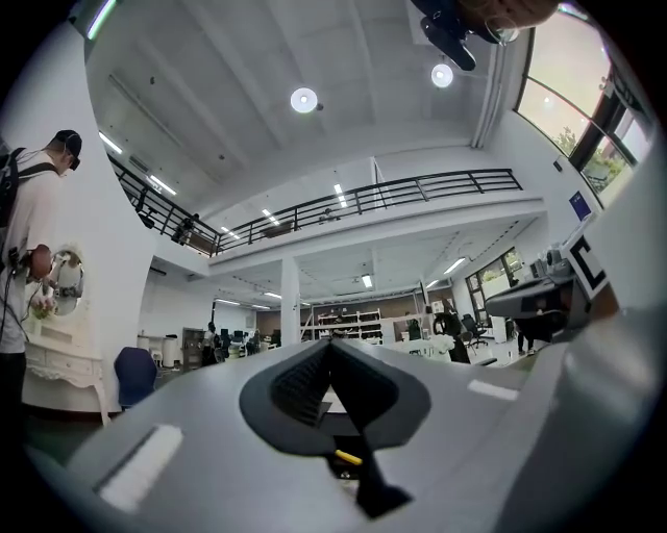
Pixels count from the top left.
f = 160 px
Q: the depth at the surface at (257,257) in metres?
A: About 2.97 m
Q: the depth at the surface at (307,240) in metres?
A: About 2.74 m
Q: the depth at the surface at (205,330) in metres?
A: About 4.06 m
Q: the depth at the surface at (437,270) in metres?
A: About 4.47 m
Q: the depth at the surface at (363,122) in metres?
A: About 3.63 m
